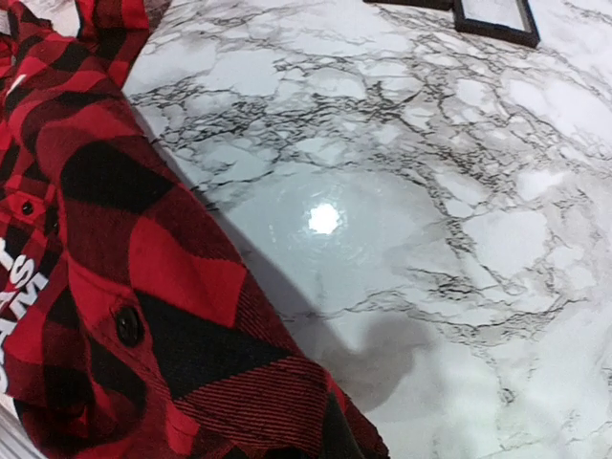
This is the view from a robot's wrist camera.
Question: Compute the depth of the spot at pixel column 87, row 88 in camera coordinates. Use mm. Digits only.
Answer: 177

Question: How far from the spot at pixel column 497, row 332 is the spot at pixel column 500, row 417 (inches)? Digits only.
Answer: 2.2

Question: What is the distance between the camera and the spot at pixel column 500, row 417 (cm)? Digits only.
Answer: 14.9

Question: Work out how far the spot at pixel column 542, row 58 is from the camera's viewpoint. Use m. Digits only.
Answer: 0.179

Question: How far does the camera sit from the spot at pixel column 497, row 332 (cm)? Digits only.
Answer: 15.9

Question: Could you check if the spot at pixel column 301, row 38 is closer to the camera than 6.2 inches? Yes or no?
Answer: No

